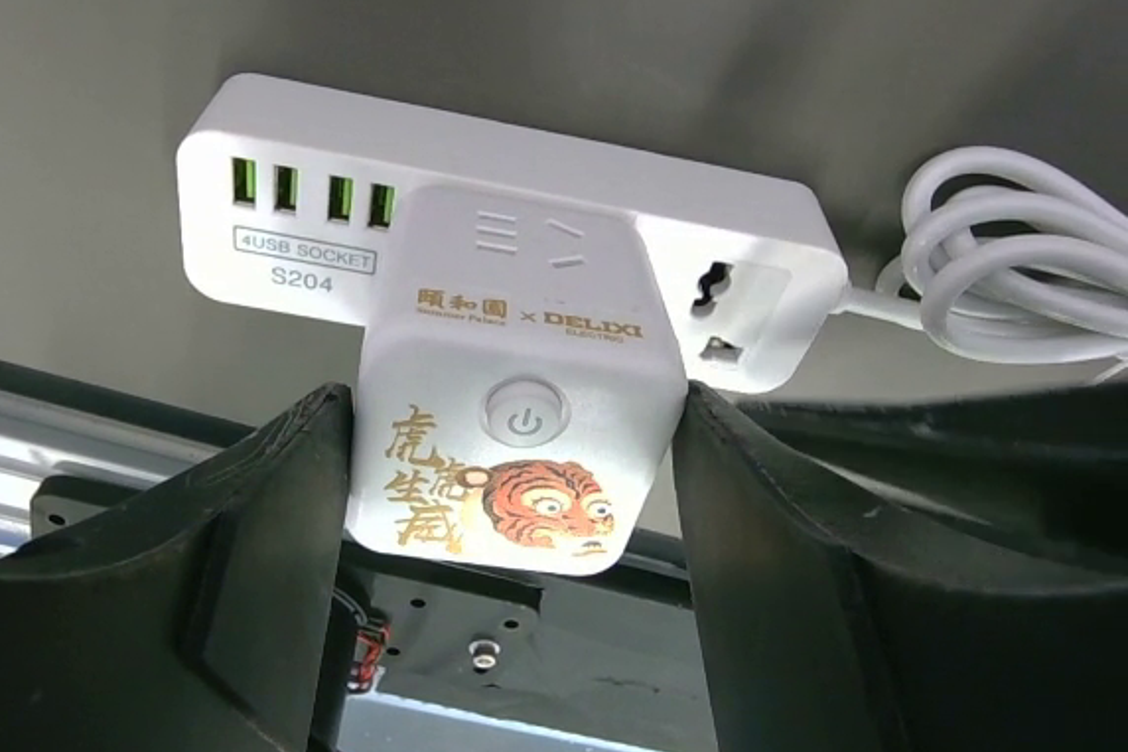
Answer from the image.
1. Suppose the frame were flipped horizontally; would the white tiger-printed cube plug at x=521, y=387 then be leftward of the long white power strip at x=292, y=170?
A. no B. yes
B
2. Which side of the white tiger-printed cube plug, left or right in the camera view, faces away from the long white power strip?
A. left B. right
B
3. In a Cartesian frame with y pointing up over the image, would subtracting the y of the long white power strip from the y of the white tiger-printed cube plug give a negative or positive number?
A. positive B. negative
B
